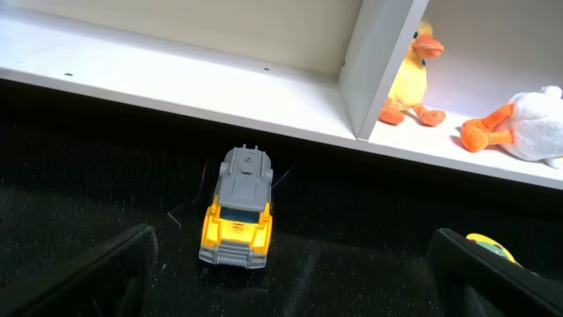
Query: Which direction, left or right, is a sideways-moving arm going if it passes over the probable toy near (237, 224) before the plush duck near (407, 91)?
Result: right
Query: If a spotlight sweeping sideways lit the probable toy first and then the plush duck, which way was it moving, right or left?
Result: right
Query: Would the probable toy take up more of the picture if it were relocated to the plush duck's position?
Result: no
